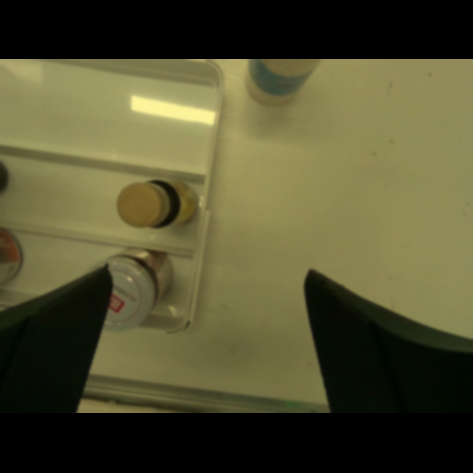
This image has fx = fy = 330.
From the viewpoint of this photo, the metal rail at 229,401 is 15.5 inches away.
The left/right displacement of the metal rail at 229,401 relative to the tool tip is 0.7 inches right.
